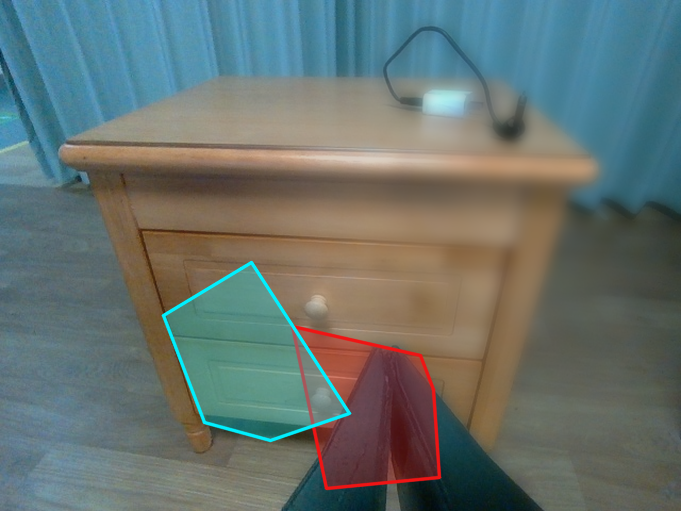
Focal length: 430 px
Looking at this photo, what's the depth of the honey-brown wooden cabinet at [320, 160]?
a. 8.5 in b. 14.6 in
b.
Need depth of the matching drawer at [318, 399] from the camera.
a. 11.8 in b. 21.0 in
b.
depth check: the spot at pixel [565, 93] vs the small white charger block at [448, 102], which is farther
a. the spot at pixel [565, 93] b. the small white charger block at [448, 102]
a.
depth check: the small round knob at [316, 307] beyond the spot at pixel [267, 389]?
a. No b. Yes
a.
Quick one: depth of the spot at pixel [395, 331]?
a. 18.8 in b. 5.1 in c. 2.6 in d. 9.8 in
a.
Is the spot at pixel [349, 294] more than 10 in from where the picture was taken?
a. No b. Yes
b.
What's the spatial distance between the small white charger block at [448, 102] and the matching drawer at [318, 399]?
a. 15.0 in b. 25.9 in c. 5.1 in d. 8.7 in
a.
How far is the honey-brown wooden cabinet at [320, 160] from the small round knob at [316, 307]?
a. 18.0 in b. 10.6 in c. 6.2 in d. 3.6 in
c.
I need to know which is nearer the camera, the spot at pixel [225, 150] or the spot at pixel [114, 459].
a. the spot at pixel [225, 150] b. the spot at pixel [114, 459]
a.
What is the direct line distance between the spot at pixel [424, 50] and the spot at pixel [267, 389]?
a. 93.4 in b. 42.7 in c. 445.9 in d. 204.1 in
b.
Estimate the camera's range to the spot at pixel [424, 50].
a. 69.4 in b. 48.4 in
b.
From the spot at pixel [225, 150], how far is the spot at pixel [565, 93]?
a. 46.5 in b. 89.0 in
a.
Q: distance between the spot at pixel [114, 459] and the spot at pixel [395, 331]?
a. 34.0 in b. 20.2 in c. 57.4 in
b.
